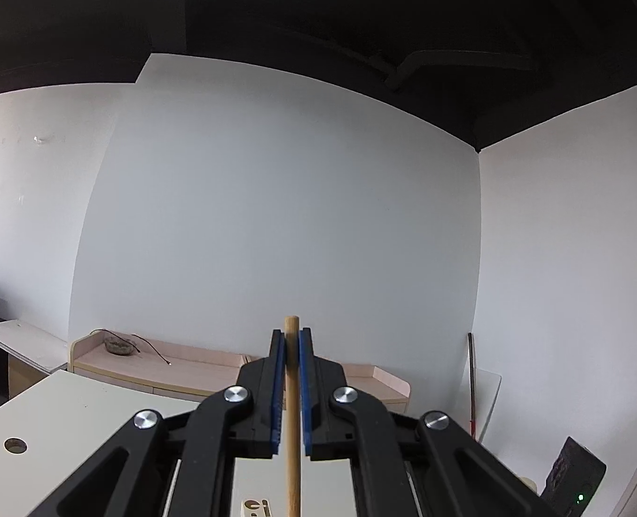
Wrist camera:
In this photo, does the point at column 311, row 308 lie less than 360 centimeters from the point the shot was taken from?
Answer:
Yes
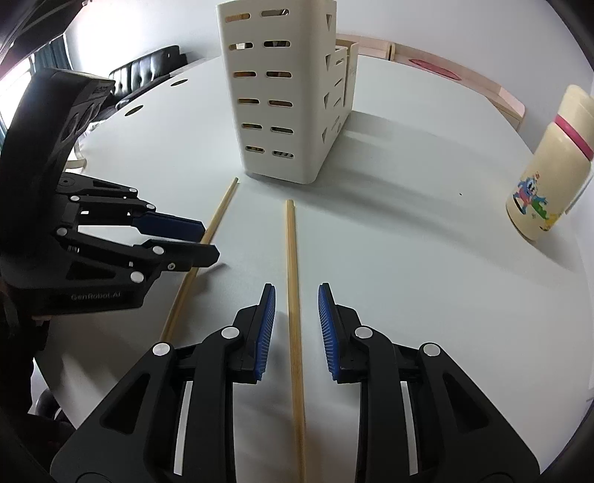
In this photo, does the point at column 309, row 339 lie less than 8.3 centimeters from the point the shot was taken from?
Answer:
No
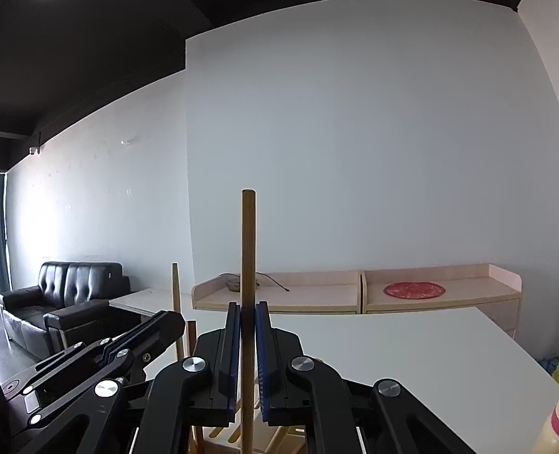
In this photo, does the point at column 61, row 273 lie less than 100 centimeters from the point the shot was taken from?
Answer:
No
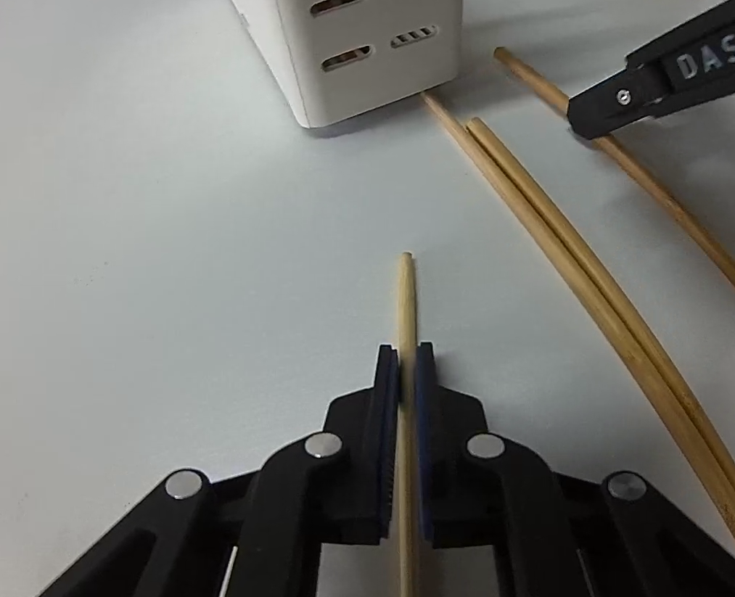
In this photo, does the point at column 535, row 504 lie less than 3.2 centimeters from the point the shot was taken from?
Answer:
No
